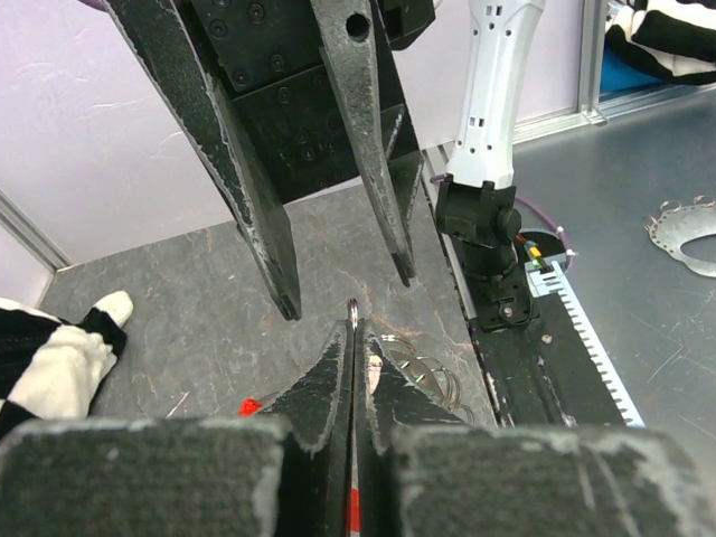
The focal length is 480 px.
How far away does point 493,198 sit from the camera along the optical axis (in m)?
0.507

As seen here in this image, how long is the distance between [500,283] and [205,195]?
552 mm

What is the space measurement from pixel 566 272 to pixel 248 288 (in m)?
0.447

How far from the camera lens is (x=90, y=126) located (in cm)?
76.9

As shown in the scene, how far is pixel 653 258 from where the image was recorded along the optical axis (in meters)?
0.577

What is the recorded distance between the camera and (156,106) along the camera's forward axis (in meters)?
0.757

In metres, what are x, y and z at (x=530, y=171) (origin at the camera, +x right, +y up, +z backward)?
(0.267, 0.149, -0.743)

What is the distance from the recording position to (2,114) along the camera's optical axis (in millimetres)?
745

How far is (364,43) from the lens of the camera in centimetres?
15.2

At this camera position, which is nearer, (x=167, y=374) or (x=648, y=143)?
(x=167, y=374)

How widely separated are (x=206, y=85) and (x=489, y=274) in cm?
49.0

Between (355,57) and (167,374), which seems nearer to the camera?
(355,57)

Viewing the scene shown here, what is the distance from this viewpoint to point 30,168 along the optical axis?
31.85 inches

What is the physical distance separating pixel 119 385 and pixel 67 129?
419 mm

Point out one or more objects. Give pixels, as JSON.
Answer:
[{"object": "red tag", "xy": [352, 509]}, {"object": "thin silver keyring", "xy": [352, 309]}]

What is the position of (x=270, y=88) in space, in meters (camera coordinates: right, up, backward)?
(-0.033, 0.068, -0.183)

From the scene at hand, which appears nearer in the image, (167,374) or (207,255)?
(167,374)

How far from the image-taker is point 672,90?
0.783m
